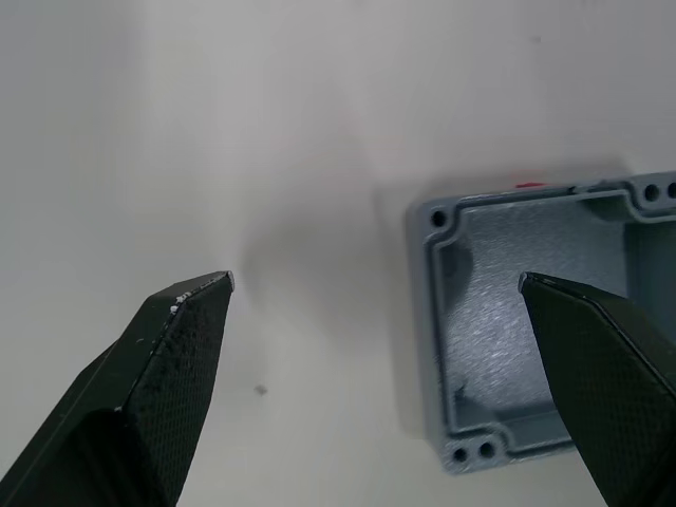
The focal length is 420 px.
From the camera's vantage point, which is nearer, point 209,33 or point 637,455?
point 637,455

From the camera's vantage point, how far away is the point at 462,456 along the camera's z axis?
110 millimetres

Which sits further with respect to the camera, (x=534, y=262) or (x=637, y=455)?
(x=534, y=262)

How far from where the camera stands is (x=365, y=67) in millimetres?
116

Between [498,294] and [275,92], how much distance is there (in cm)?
8.4

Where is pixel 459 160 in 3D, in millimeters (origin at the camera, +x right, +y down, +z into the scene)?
(34, -26, 119)

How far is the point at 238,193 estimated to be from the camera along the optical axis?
113 mm

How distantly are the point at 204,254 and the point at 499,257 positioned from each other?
0.081 m

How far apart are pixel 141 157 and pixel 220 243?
0.102 ft

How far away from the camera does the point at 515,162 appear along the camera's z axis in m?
0.119

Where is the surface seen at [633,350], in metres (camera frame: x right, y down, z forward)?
(0.045, 0.015, 0.063)

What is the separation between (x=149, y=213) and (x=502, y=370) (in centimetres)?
10.8

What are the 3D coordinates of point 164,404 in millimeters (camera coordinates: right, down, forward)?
(-27, 23, 63)

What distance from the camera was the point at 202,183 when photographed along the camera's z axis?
11.2 centimetres

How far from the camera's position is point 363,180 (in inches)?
4.60

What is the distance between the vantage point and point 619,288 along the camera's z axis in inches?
4.79

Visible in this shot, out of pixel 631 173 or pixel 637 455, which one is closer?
pixel 637 455

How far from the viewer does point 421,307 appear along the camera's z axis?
11.4 cm

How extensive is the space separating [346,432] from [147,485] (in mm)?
67

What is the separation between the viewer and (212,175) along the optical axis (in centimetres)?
11.2

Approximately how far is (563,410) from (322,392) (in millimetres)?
61
